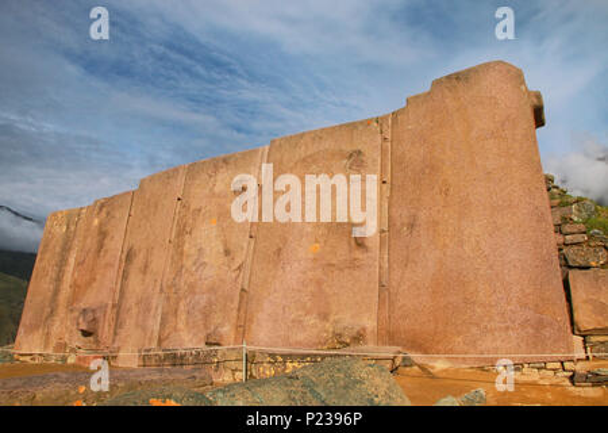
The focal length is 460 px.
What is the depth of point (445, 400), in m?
2.98
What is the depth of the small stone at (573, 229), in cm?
456.6
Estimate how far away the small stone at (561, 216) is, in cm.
472.3
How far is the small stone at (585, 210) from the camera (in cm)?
462.1
